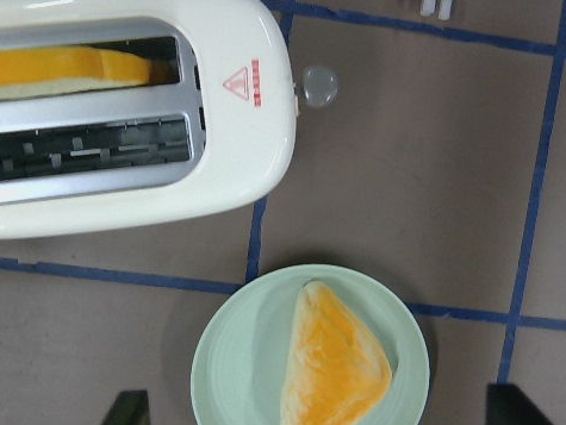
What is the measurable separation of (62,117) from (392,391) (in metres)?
0.355

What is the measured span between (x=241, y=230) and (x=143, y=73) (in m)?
0.201

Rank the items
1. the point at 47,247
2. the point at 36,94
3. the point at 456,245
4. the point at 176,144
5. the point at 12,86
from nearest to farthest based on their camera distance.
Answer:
the point at 12,86 < the point at 36,94 < the point at 176,144 < the point at 47,247 < the point at 456,245

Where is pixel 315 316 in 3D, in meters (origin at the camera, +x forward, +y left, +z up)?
(0.444, -0.026, -0.083)

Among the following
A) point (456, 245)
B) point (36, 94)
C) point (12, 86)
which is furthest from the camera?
point (456, 245)

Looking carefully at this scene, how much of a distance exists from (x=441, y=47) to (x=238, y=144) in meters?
0.250

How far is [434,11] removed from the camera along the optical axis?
454 mm

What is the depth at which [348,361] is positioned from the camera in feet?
1.442

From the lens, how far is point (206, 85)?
287mm

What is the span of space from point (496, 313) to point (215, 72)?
13.70 inches

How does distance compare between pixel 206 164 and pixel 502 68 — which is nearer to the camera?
pixel 206 164

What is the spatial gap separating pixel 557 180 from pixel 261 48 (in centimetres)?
32.5

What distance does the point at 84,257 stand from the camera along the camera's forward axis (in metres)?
0.451

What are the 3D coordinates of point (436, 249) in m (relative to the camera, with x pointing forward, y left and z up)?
(0.482, -0.134, -0.032)

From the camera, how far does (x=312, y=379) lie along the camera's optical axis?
1.441 feet

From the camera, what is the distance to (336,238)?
18.57 inches

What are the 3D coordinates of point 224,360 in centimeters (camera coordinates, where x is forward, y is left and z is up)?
(46.6, 4.9, -12.4)

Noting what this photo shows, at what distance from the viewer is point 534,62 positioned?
0.469 metres

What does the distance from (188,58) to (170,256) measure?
21.2cm

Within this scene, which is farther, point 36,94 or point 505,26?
point 505,26

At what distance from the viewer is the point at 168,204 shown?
295 millimetres

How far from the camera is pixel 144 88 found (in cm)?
28.9

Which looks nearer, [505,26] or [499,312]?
[505,26]
